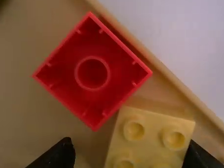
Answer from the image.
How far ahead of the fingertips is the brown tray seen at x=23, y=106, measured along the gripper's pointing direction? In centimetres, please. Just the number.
1.0
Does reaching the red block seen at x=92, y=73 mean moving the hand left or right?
left
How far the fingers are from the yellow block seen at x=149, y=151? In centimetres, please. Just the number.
2.2
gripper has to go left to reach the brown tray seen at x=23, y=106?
yes
